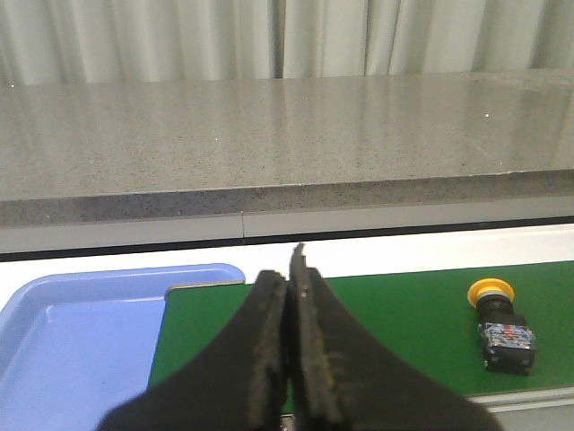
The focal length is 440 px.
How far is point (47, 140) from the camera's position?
760mm

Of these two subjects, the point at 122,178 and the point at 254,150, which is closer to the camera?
the point at 122,178

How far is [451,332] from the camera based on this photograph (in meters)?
0.387

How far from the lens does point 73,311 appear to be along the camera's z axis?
1.694 feet

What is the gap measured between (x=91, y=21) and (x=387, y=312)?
102.1cm

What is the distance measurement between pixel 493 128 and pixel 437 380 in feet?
1.745

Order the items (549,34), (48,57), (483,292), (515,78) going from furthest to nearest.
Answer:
(549,34)
(48,57)
(515,78)
(483,292)

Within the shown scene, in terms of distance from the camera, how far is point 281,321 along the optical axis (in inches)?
3.85

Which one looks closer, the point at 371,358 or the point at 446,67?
the point at 371,358

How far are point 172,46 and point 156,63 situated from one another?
6.0 centimetres

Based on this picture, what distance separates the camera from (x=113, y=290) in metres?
0.525

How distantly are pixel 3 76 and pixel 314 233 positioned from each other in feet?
3.178

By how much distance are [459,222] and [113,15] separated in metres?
0.937

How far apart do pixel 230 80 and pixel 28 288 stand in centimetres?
77.6

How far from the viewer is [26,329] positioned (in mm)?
485

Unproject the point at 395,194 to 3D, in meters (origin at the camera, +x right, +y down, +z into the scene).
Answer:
(0.149, -0.002, 0.610)

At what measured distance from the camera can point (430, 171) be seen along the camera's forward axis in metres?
0.613

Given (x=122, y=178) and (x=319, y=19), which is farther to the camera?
(x=319, y=19)

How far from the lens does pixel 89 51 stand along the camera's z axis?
1.106m

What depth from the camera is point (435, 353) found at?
369 millimetres

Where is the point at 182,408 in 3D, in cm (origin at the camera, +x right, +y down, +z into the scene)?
(-1.5, 2.9, 6.1)

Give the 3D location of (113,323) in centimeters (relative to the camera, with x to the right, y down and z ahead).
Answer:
(-19.6, 14.4, 49.8)

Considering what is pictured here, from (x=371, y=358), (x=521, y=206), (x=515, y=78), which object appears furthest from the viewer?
(x=515, y=78)
